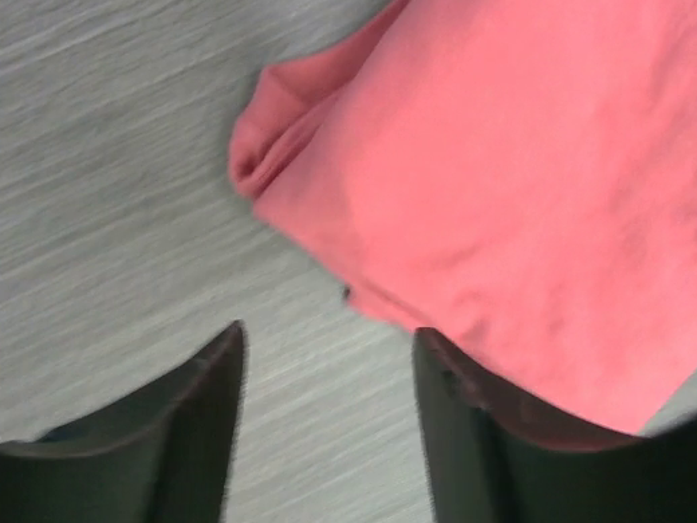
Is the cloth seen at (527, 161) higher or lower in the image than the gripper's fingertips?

higher

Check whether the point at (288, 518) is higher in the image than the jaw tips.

nope

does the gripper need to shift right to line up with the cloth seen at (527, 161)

yep

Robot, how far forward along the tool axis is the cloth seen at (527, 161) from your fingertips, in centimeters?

8.0 centimeters

